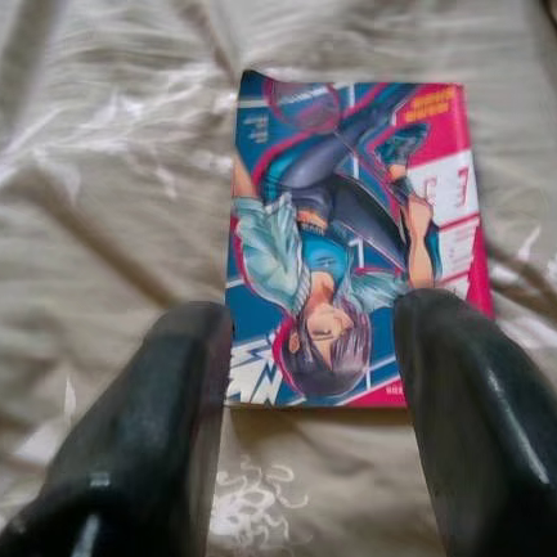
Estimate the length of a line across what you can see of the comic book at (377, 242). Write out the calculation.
Actual size ≈ 14.8 cm
Edge pixels: (230, 237), (482, 247)
Apparent size = √((482 - 230)² + (247 - 237)²) = 252 px
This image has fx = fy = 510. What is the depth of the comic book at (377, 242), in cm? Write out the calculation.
Depth = focal length · actual size / apparent size = 510 · 14.8 / 252 = 30.0 cm
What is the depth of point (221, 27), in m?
0.373
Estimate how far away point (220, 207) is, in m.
0.318
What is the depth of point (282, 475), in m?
0.266
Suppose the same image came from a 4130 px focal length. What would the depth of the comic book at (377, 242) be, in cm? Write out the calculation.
Depth = focal length · actual size / apparent size = 4130 · 14.8 / 252 = 242.6 cm
